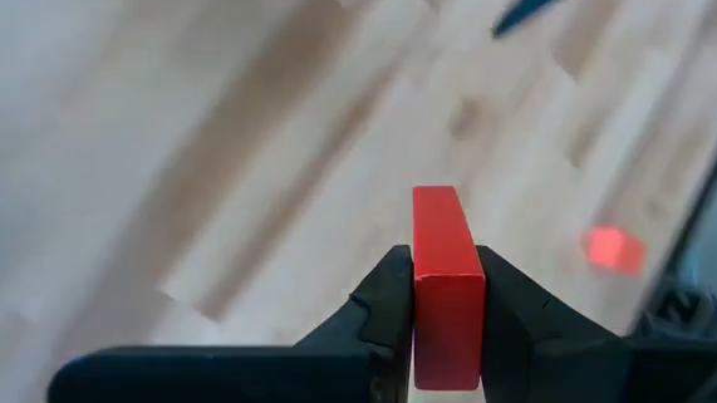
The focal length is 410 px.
* **the red bar block at (447,280) camera depth:** 0.08 m.
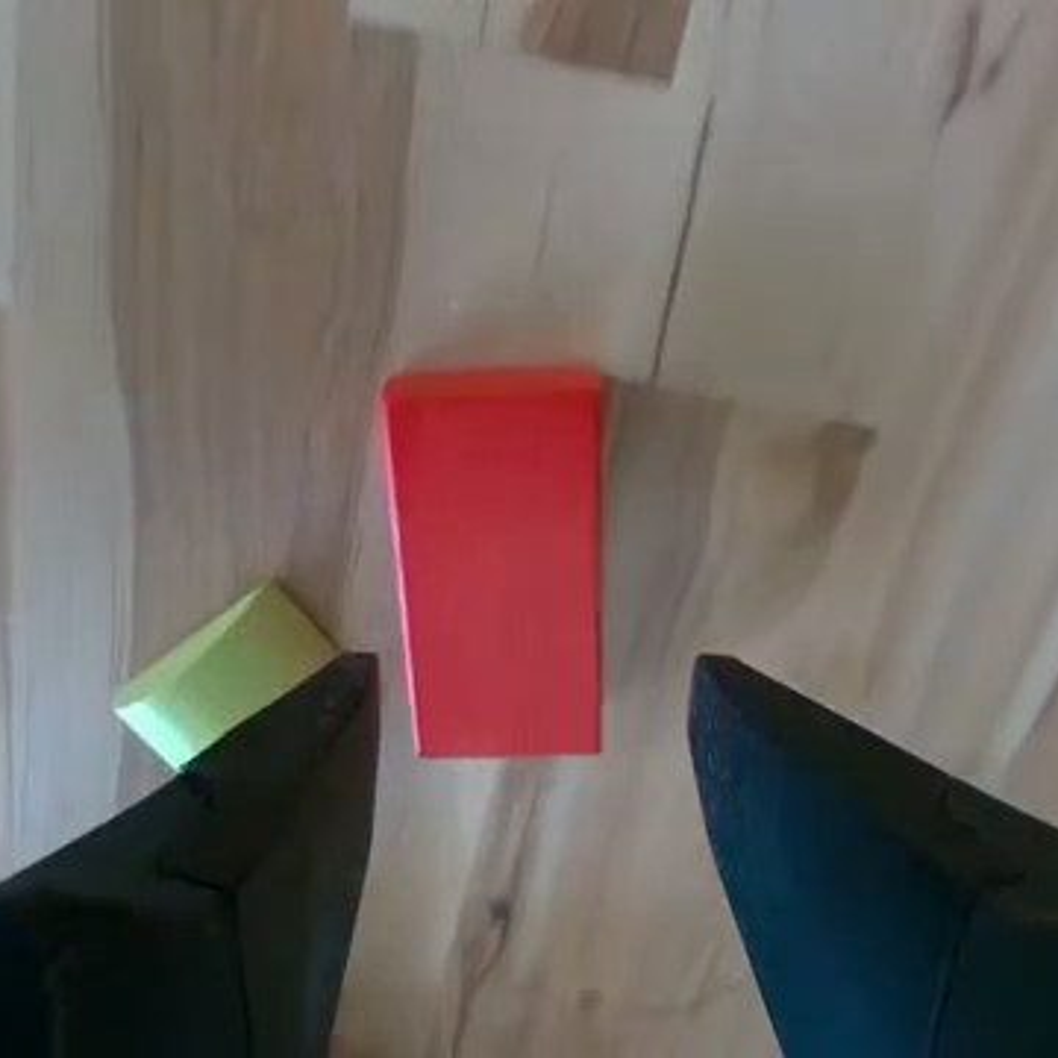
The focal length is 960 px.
* **the small yellow-green block at (227,674) camera depth:** 0.15 m.
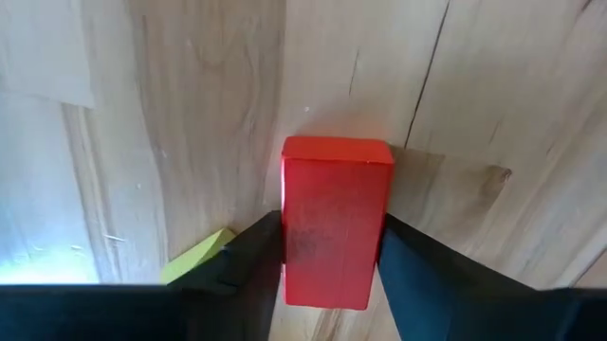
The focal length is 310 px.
* **the red block at (334,230) camera depth:** 0.09 m.
